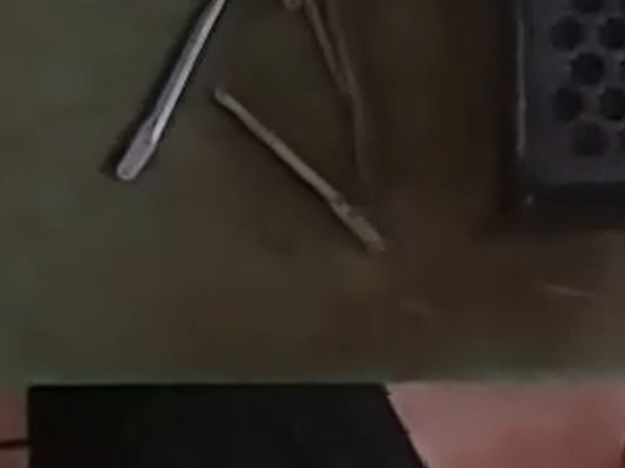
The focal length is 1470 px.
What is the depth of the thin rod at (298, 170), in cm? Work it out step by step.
Edge pixels: (218, 88), (383, 249)
Real size ~ 6.8 cm
Apparent size = sqrt((383 - 218)**2 + (249 - 88)**2) = 231 px
Depth = focal length * real size / apparent size = 1470 * 6.8 / 231 = 43.3 cm
